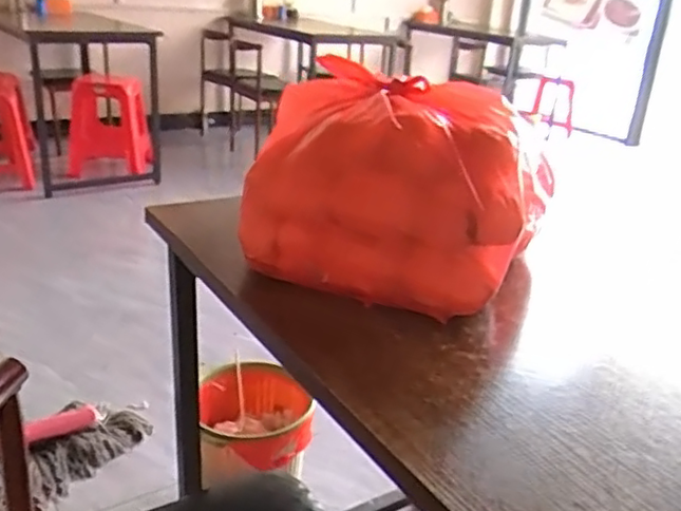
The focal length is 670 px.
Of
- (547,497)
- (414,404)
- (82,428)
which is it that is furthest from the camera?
(82,428)

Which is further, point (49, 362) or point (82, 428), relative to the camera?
point (49, 362)

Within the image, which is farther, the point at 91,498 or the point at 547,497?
the point at 91,498

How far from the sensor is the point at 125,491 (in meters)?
1.504

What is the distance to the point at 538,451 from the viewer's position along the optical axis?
1.635 feet

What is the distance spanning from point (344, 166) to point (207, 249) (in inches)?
7.51

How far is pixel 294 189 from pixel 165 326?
5.425ft

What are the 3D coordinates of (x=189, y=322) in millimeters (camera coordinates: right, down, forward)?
(-228, 101, 1016)

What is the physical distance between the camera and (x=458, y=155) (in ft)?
2.288

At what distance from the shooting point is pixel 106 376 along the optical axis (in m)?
1.870

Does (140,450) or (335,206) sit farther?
(140,450)

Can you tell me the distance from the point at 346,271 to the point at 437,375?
163 millimetres

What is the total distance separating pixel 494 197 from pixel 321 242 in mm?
184

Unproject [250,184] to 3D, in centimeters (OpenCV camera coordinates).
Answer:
(-10.1, -8.1, 76.2)

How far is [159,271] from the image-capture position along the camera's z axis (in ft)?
8.712

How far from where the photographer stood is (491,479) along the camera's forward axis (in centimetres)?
46.9

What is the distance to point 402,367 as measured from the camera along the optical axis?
0.591m

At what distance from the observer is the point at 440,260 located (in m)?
0.672

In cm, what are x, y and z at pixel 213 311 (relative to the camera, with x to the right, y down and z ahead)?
(-40.1, 17.9, 213.4)

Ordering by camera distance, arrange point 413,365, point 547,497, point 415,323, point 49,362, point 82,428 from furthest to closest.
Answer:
point 49,362 > point 82,428 > point 415,323 > point 413,365 > point 547,497

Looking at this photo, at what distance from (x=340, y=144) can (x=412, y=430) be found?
0.337 metres

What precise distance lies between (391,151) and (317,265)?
0.144 meters

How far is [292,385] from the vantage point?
55.40 inches
